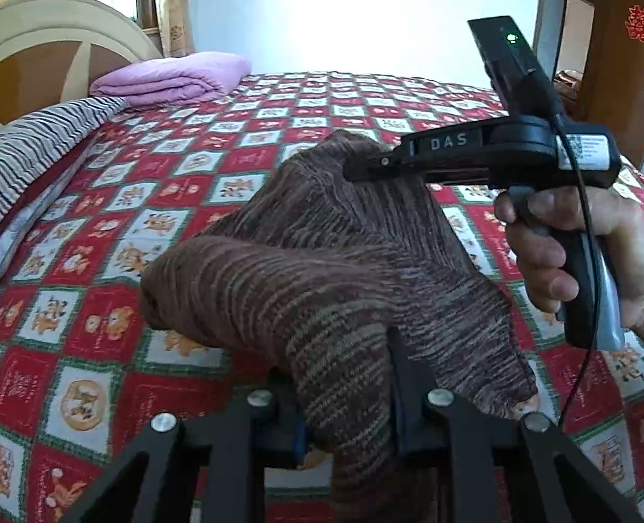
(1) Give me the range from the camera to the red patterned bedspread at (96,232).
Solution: About 37.9 cm.
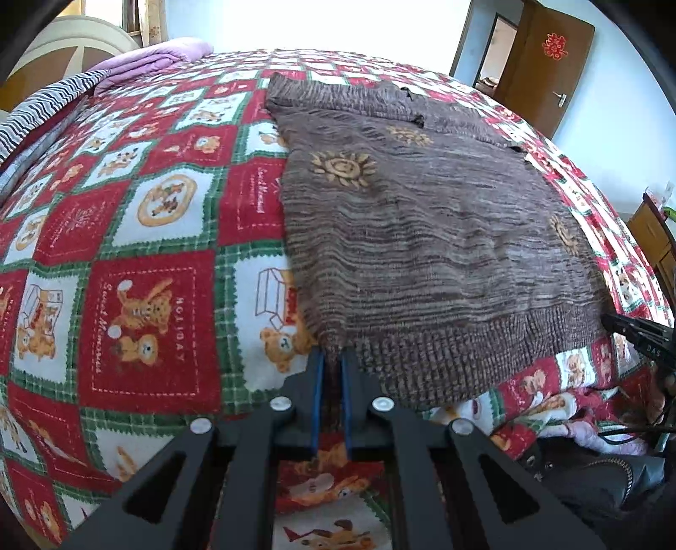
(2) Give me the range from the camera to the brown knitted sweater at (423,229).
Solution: About 16.8 cm.
